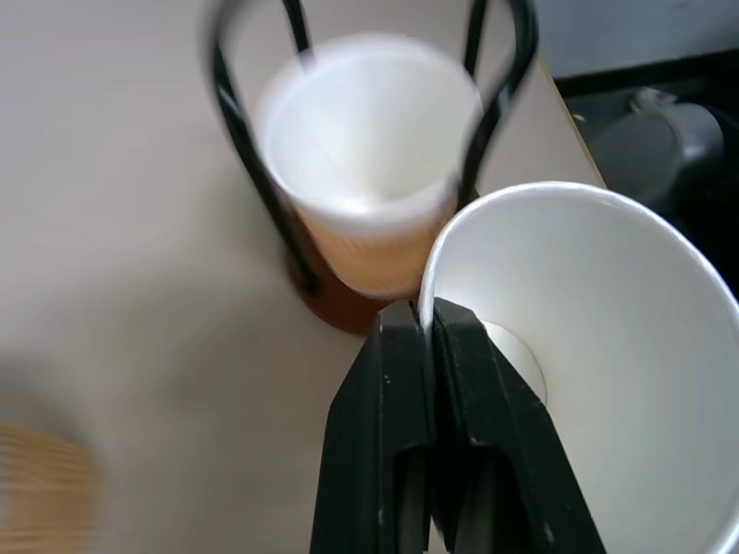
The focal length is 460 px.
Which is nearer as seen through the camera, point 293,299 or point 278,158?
point 278,158

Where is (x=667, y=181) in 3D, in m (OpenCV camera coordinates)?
(0.253, -0.083, 0.382)

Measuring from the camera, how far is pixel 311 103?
17.4cm

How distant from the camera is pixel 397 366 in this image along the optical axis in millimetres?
67

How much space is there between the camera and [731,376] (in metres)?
0.085

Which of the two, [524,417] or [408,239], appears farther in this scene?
[408,239]

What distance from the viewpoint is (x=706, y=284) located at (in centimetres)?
8.9

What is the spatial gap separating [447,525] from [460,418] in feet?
0.061

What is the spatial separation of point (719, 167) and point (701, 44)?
880 millimetres

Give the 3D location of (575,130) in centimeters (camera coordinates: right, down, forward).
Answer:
(11.9, -8.6, 26.2)

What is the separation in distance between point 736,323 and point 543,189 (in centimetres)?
4.5

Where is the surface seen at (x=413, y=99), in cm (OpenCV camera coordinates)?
(1.8, -7.1, 18.1)

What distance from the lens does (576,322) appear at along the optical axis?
0.421ft

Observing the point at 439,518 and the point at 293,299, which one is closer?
the point at 439,518

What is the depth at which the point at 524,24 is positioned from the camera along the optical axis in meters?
0.113

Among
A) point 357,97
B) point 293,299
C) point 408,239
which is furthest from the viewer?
point 293,299

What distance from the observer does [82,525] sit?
18.5 cm

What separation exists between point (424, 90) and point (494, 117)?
7.8 cm

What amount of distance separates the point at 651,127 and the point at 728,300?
0.369 meters

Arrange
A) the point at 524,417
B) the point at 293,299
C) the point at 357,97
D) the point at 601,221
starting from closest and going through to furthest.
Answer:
1. the point at 524,417
2. the point at 601,221
3. the point at 357,97
4. the point at 293,299

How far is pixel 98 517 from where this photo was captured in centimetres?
19.5

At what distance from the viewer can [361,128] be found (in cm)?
19.4

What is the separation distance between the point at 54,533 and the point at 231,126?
0.543ft
